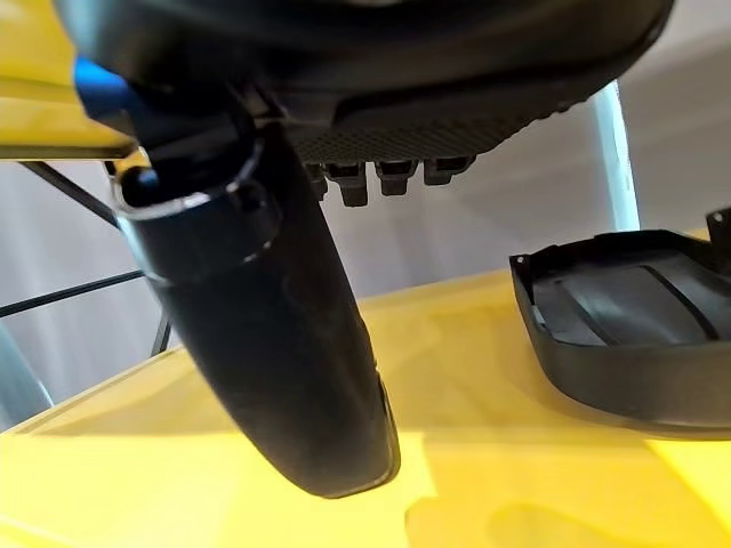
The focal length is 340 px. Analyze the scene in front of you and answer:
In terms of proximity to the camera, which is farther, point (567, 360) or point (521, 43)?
point (567, 360)

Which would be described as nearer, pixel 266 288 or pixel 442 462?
pixel 266 288

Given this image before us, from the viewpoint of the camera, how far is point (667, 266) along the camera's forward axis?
0.743ft

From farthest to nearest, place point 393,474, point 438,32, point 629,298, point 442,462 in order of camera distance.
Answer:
point 629,298, point 442,462, point 393,474, point 438,32

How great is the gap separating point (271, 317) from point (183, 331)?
1.6cm

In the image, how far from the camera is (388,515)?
12.9 cm

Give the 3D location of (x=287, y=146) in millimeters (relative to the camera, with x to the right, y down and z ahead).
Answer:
(-14, -24, 61)

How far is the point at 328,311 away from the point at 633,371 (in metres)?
0.126

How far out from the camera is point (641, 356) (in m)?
0.127

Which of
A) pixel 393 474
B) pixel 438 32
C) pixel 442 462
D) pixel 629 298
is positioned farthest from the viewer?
pixel 629 298

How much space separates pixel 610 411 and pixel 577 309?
0.314 feet

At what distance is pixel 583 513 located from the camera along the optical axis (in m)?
0.112

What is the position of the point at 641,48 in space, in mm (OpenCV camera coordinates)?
(39, -33, 48)

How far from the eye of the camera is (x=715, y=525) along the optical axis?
102mm

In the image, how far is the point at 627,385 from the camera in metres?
0.129

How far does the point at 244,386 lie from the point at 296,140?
1.95 inches

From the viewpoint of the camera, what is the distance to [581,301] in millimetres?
223

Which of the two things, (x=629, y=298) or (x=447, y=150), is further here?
(x=629, y=298)

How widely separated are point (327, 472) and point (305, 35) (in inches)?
3.43

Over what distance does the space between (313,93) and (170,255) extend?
35 mm

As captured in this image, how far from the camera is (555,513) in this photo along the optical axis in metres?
0.114

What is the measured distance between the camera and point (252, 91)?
0.052 metres

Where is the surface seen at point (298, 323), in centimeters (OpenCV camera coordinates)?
(-1.3, 0.7, 6.5)
